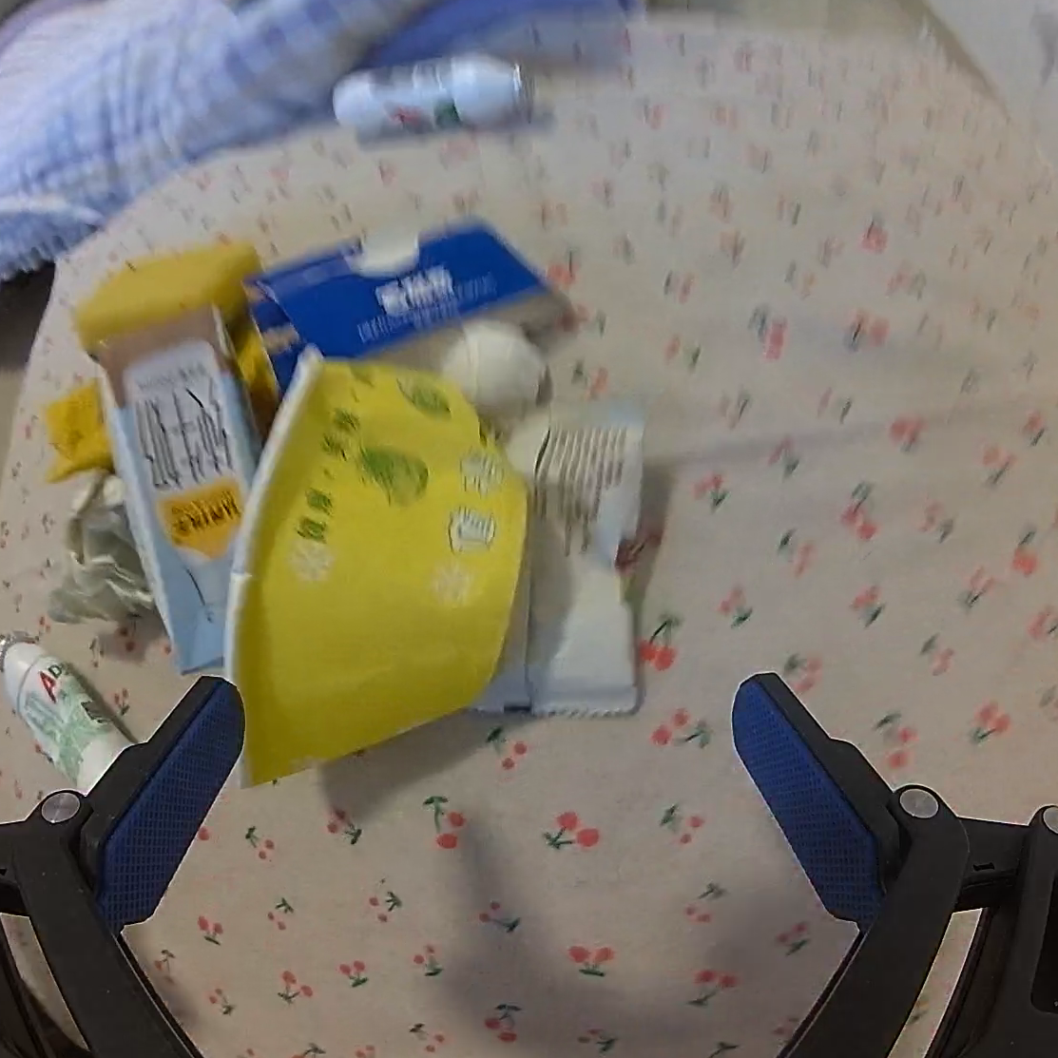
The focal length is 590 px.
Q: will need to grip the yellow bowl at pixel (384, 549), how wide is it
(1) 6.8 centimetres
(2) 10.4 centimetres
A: 1
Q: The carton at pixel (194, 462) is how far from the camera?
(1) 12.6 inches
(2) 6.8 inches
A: 2
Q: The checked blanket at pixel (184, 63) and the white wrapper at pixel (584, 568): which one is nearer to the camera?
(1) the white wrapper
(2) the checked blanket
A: 1
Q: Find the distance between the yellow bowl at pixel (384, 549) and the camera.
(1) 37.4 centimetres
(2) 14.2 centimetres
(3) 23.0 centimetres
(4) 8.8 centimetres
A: 2
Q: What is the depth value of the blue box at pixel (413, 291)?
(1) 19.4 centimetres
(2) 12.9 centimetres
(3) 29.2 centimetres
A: 1
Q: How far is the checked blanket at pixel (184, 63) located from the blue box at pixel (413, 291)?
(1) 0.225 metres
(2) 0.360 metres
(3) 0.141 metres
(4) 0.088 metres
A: 2
